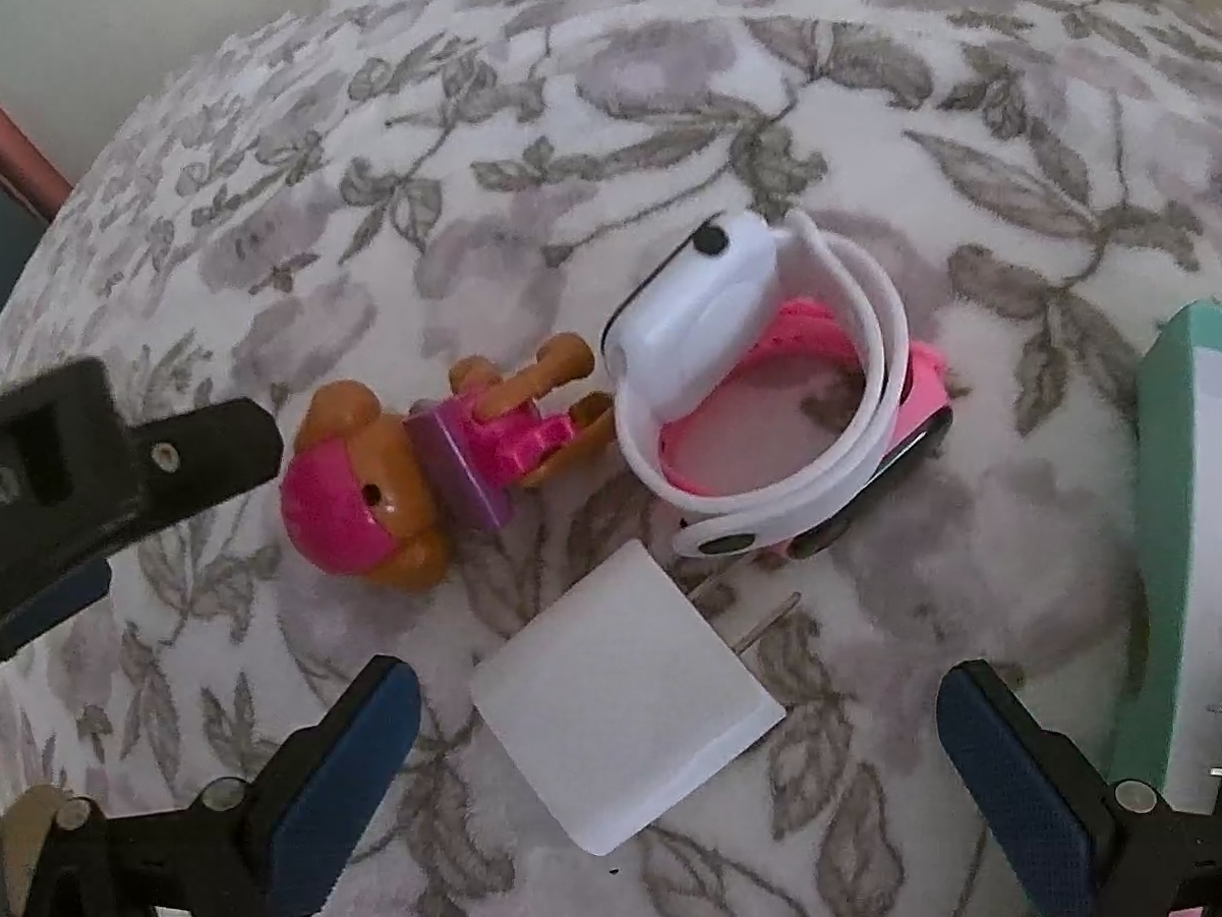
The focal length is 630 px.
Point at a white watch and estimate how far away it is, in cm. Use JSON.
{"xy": [682, 332], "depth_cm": 10.3}
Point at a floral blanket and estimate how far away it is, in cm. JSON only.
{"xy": [433, 167], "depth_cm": 19.3}
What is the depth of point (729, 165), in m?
0.165
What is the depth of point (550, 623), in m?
0.105
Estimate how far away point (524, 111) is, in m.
0.192
